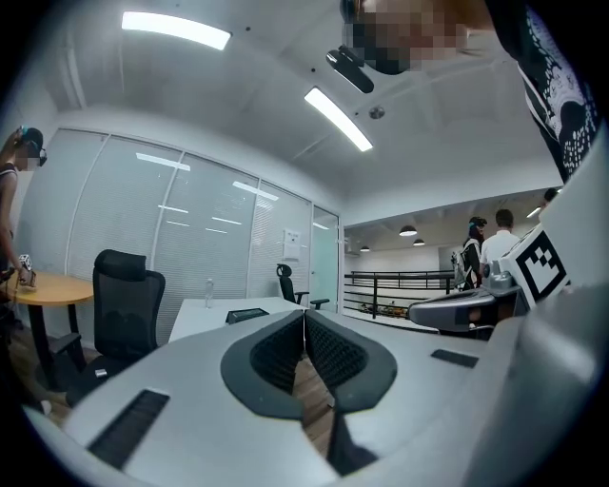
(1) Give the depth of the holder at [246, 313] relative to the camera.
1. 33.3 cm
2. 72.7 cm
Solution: 2
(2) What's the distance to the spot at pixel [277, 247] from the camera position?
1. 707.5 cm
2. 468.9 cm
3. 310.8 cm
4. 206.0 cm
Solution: 4
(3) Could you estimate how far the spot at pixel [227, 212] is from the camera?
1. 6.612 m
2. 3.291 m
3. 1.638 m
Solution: 3
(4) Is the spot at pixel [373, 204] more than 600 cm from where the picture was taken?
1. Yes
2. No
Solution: 2
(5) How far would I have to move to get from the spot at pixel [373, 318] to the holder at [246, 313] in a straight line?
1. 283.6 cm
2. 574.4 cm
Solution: 1
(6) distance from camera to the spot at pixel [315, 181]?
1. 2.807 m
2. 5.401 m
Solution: 1
